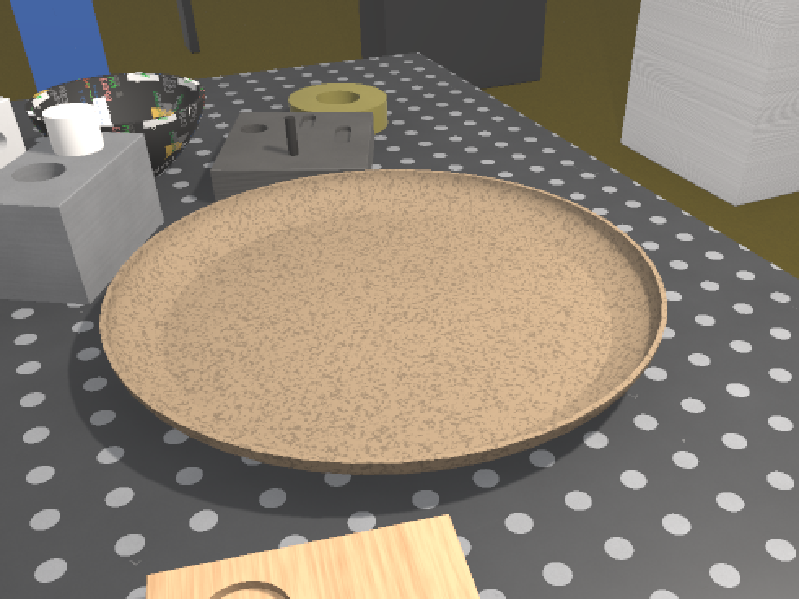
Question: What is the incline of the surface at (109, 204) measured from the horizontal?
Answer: Approx. 90 degrees

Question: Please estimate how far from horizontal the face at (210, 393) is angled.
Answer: Approx. 0 degrees

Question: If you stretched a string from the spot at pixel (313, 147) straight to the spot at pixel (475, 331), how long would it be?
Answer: Approx. 0.206 meters

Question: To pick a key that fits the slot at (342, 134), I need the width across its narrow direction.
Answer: Approx. 0.011 meters

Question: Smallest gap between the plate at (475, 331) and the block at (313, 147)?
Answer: Approx. 0.007 meters

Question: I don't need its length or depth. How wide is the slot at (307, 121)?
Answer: Approx. 0.009 meters

